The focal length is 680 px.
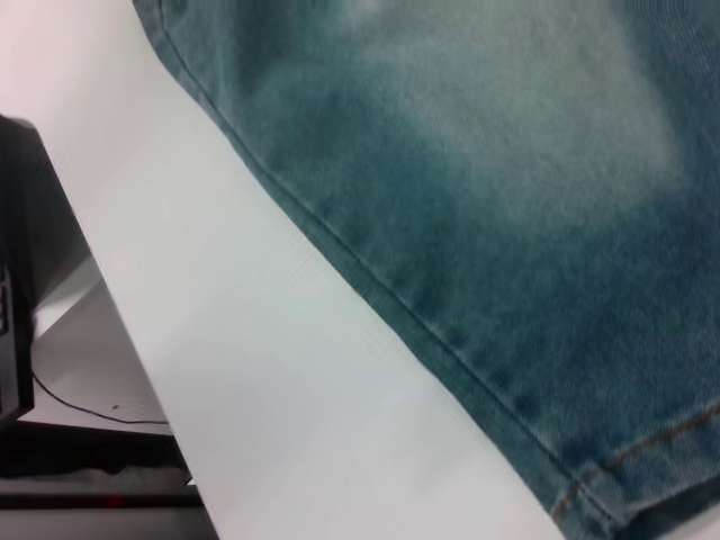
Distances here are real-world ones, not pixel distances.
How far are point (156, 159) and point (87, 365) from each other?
0.511 meters

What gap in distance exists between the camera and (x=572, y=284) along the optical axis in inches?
9.17

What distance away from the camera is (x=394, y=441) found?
0.835 feet

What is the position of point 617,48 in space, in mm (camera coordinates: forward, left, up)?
(247, -90, 80)

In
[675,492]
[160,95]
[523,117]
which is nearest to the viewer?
[675,492]

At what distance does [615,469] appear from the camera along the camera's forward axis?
0.212m

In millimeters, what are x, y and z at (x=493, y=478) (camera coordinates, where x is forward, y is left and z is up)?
(232, -43, -70)

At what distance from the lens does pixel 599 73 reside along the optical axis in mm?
248

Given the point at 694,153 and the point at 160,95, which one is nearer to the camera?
the point at 694,153

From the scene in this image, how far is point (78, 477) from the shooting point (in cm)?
63.6

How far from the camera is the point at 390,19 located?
0.307 metres

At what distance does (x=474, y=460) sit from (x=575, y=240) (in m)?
0.084

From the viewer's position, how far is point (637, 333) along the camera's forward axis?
219 mm

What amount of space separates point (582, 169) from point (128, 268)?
0.770ft

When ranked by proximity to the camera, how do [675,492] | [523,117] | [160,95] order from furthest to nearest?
1. [160,95]
2. [523,117]
3. [675,492]

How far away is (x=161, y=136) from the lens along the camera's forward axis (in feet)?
1.226

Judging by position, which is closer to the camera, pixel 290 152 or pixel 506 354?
pixel 506 354

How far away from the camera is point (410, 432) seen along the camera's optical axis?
0.252m

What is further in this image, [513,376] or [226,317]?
[226,317]

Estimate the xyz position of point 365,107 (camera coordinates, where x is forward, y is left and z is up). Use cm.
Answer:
(29.8, 0.1, 7.2)

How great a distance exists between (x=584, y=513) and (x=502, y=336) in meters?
0.062

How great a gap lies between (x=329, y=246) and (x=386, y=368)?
60 mm

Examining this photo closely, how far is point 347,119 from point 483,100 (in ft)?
0.206
